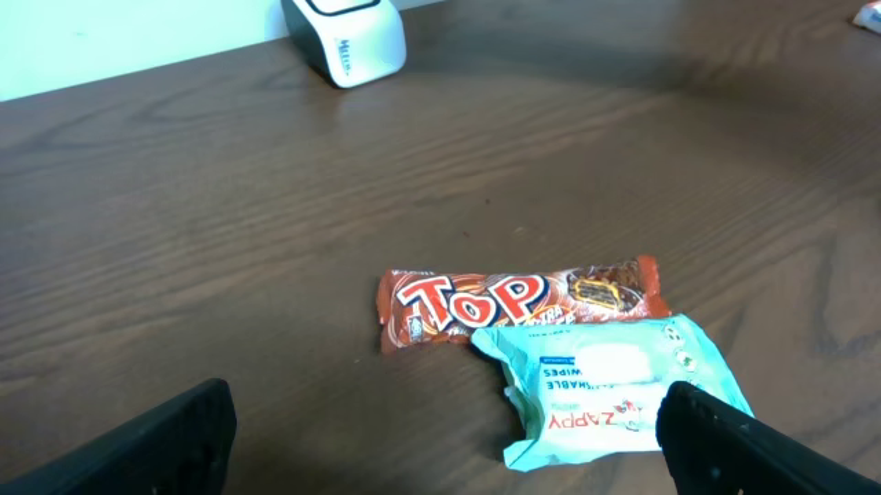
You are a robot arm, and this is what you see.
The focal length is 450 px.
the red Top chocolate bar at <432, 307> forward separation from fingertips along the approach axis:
14.5 cm.
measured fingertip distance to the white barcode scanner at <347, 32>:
40.4 cm.
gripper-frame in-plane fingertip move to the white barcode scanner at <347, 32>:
Left 8.9 cm, then up 7.1 cm.
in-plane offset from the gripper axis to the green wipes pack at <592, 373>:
Right 7.1 cm, then down 7.3 cm.
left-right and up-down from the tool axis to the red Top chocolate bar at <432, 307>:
Left 0.5 cm, then down 7.1 cm.
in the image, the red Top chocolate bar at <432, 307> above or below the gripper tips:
Above.
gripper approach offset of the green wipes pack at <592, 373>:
9.2 cm.
